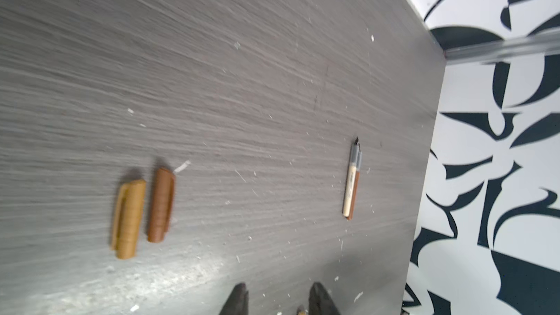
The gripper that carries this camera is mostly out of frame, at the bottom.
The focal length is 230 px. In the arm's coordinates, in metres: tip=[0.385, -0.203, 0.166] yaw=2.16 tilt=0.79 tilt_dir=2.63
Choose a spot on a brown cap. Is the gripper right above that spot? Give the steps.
Brown cap: pixel (162, 206)
Where the gripper would land: (167, 213)
Offset right in the picture ~ -0.004 m
Offset up in the picture ~ 0.008 m
Picture right, in the arm's axes = (cos(yaw), sin(yaw)) = (cos(2.16), sin(2.16)) = (-0.556, 0.831)
Picture up, in the arm's axes = (-sin(yaw), cos(yaw)) = (-0.831, -0.556)
Move = offset right * picture right + offset up * picture up = -0.004 * (-0.556, 0.831) + 0.008 * (-0.831, -0.556) = (-0.004, -0.008) m
Goal = tip + move = (0.385, -0.203) + (-0.004, -0.008) = (0.381, -0.211) m
Length of the move = sqrt((-0.004)**2 + (-0.008)**2) = 0.009 m
Lined up (within 0.02 m)? 0.009 < 0.02, so yes
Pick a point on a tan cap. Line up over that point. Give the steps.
Tan cap: pixel (127, 218)
Where the gripper would land: (167, 213)
Offset right in the picture ~ -0.028 m
Offset up in the picture ~ 0.003 m
Picture right, in the arm's axes = (cos(yaw), sin(yaw)) = (cos(2.16), sin(2.16)) = (-0.556, 0.831)
Picture up, in the arm's axes = (-sin(yaw), cos(yaw)) = (-0.831, -0.556)
Move = offset right * picture right + offset up * picture up = -0.028 * (-0.556, 0.831) + 0.003 * (-0.831, -0.556) = (0.013, -0.025) m
Goal = tip + move = (0.385, -0.203) + (0.013, -0.025) = (0.398, -0.228) m
Length of the move = sqrt(0.013**2 + (-0.025)**2) = 0.028 m
Already lined up (within 0.02 m)? 0.028 >= 0.02, so no
